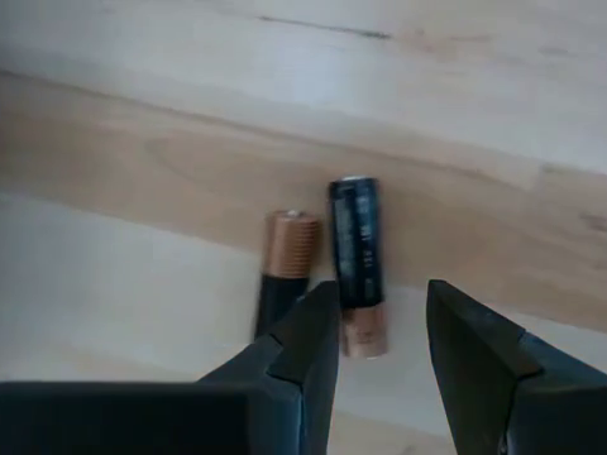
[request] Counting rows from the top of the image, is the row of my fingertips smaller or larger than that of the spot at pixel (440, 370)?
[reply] smaller
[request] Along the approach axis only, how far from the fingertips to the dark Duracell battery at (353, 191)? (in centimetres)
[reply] about 0.9cm
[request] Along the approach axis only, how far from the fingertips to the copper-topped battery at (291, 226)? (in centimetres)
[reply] about 0.7cm
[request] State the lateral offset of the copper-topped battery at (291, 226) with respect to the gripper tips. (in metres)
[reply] 0.024m to the left
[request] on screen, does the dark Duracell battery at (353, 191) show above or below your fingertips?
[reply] above
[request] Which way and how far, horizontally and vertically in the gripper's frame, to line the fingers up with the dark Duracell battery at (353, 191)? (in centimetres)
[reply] 0.7cm to the left and 2.8cm up
